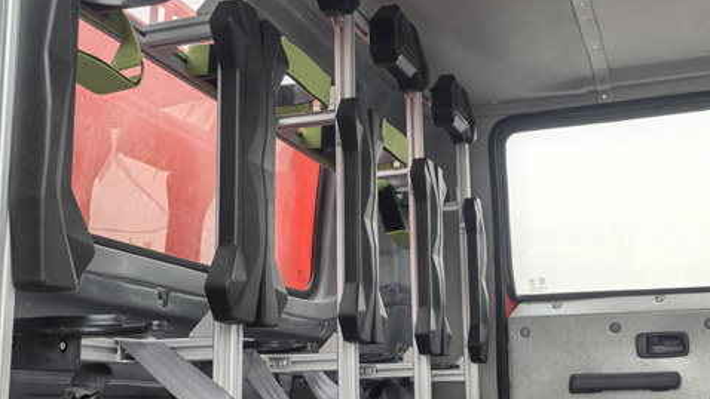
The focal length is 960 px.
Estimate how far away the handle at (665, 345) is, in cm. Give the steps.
Edge pixels: (635, 345), (689, 345)
Physical size ≈ 14.8 cm
Size in the image = 689 - 635 = 54 px
Distance from the camera = focal length × physical size / size in the image = 960 × 14.8 / 54 = 263.1 cm
